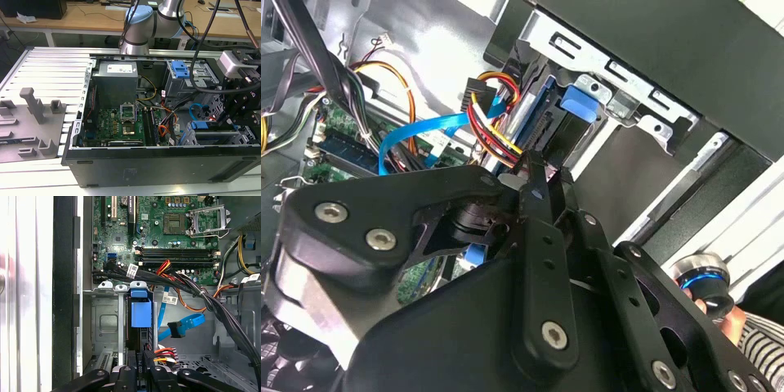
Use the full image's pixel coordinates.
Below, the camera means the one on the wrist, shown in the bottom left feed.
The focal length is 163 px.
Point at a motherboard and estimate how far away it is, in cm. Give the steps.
Pixel: (171, 232)
Endpoints: (92, 240), (217, 240)
Apparent size = 217 - 92 = 125 px
True size ≈ 24.2 cm
Distance from the camera = focal length * true size / apparent size = 163 * 24.2 / 125 = 31.6 cm
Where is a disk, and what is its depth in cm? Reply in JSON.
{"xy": [141, 312], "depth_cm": 17.0}
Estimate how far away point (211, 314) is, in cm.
32.7
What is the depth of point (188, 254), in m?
0.305
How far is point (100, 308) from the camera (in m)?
0.322
